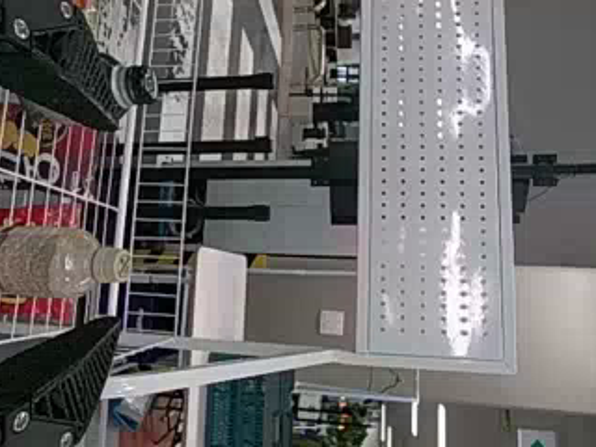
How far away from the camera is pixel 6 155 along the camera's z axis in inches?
21.07

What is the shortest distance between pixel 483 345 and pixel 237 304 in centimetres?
125.4

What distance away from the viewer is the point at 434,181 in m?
0.539

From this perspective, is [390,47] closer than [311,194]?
Yes

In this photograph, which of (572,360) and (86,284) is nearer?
(86,284)

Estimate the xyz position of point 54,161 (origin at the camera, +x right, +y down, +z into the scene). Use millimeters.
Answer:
(-359, -92, 574)

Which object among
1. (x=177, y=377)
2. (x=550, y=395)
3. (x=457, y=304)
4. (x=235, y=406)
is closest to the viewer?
(x=177, y=377)

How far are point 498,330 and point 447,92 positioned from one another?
315 mm

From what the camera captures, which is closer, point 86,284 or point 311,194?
point 86,284

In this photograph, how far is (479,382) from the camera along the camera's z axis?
6.638 feet

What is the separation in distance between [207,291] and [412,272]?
916 mm

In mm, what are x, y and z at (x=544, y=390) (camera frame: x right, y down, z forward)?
(1175, 796, 1985)

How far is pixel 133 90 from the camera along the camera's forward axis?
1.278 feet

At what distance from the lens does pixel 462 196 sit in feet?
1.745

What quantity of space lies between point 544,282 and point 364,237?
1897 mm

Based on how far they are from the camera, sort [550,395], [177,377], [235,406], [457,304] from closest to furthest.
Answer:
[177,377] < [457,304] < [235,406] < [550,395]

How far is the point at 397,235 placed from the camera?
1.739ft

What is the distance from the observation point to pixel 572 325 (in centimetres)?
200.3

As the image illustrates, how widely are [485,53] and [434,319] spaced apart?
1.203ft

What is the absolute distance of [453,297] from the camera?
1.665ft

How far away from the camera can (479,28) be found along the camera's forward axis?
569 mm

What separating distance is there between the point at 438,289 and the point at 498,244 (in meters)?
0.093

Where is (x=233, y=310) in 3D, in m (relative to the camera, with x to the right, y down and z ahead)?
(-0.255, 0.341, 1.583)
